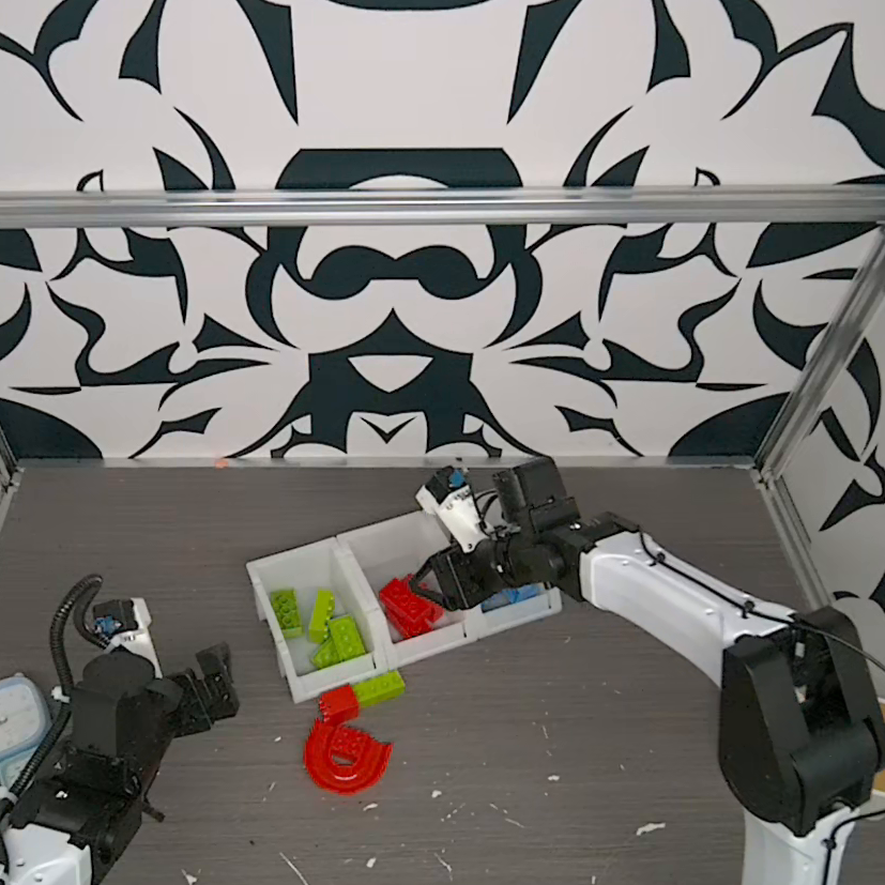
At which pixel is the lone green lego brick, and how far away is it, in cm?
(285, 600), 104.4 cm
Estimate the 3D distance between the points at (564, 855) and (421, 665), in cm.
26.5
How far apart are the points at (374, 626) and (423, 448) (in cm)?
39.9
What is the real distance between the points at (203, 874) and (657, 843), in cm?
48.9
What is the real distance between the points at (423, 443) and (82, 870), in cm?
84.7
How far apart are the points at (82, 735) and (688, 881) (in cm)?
63.5
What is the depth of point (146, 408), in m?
1.209
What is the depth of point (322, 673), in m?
0.953
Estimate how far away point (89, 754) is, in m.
0.638
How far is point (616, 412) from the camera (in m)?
1.230
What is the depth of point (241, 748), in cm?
94.2
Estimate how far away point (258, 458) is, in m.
1.289
